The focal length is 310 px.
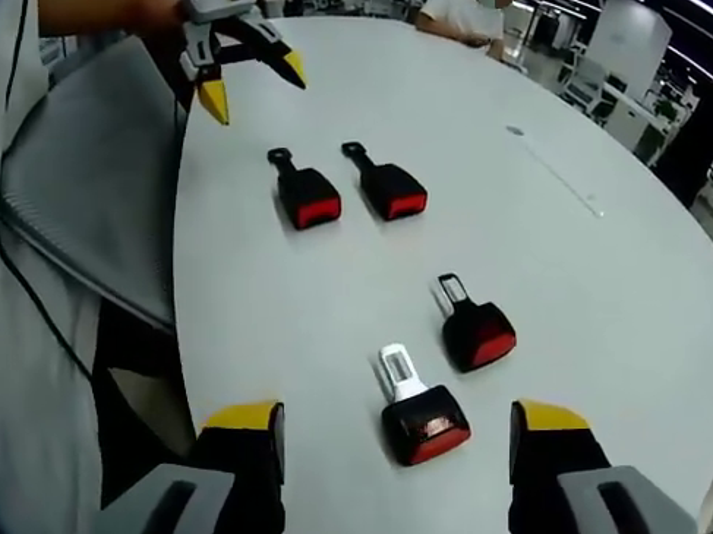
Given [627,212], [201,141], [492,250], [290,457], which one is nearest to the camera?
[290,457]

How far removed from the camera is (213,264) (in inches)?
10.93

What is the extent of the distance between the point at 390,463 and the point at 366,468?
0.68 inches

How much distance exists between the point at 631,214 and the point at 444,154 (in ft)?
1.559

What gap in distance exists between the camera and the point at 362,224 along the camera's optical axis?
0.332 m

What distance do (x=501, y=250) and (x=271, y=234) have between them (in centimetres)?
25.7

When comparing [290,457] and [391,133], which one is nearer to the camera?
[290,457]

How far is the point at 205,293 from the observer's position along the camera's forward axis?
25.7 centimetres

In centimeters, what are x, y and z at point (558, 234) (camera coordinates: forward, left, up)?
(37.5, -28.7, 4.8)

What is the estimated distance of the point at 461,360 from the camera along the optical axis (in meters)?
0.229

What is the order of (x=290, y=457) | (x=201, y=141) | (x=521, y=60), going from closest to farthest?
(x=290, y=457)
(x=201, y=141)
(x=521, y=60)

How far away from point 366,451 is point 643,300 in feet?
1.478

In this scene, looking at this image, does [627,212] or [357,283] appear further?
[627,212]

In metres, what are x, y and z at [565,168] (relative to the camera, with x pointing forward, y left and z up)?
(0.537, -0.447, 0.218)

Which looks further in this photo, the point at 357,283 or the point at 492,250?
the point at 492,250

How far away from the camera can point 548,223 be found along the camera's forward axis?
15.34 inches

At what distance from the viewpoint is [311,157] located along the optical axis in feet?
1.340

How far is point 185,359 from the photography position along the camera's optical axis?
0.216 meters

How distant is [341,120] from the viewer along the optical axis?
1.624 feet

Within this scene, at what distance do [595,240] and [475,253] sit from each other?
0.255 metres

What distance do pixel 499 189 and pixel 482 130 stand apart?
22.3 cm

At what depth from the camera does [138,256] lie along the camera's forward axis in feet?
0.815

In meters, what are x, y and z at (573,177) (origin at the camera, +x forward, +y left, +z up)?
(0.515, -0.447, 0.192)
